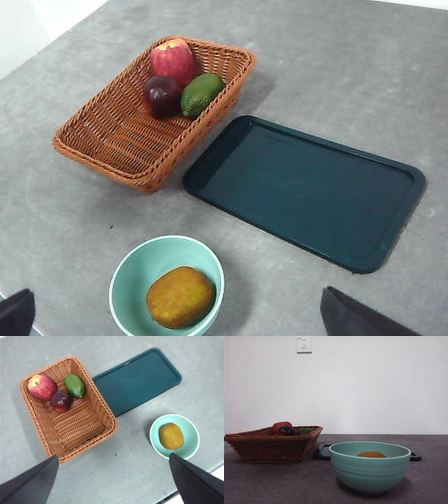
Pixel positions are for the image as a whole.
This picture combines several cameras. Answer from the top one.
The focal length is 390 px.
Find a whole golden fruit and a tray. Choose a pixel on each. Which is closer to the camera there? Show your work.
Whole golden fruit: at (181, 296), depth: about 39.4 cm
Tray: at (309, 191), depth: about 48.6 cm
Compare the depths: 39.4 < 48.6
Answer: whole golden fruit
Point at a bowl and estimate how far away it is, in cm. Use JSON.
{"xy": [124, 299], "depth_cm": 41.3}
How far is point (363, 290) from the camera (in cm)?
40.5
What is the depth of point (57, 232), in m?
0.536
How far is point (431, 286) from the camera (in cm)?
39.3
